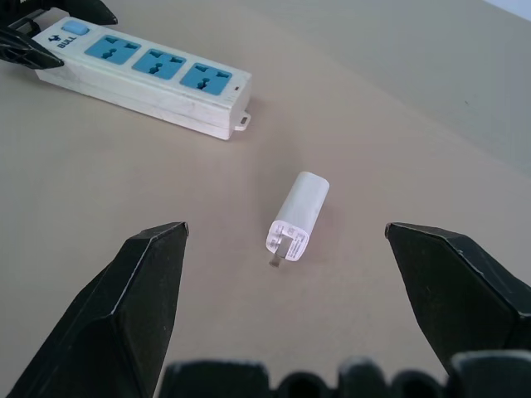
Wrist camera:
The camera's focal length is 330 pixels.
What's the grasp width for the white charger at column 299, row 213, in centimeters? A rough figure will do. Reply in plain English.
About 2 centimeters, judging by the image.
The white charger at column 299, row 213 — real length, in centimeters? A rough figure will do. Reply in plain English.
6 centimeters end to end.
